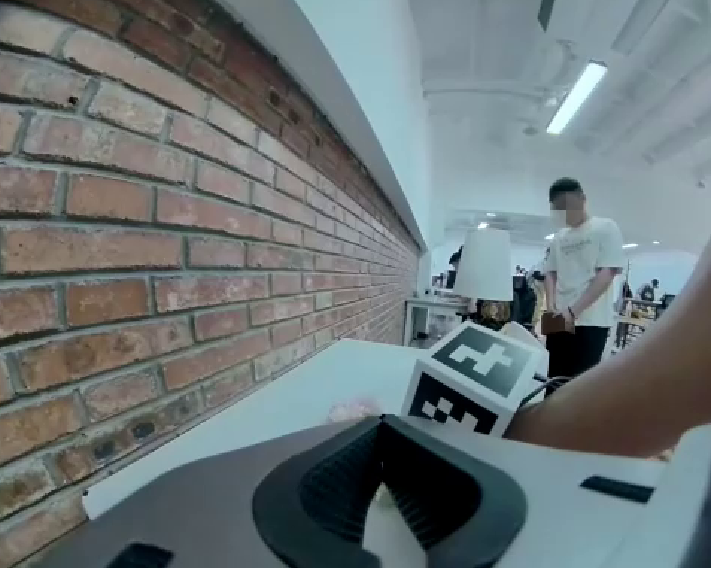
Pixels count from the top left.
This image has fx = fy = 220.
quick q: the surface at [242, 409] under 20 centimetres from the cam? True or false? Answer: false
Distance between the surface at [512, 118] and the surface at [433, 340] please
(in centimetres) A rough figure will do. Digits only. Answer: 322
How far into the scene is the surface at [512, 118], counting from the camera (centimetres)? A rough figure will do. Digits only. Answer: 206
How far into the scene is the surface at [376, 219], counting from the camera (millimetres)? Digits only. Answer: 1152
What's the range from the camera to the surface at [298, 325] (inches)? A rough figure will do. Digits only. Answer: 22
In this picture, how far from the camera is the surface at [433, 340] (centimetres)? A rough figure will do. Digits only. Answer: 319
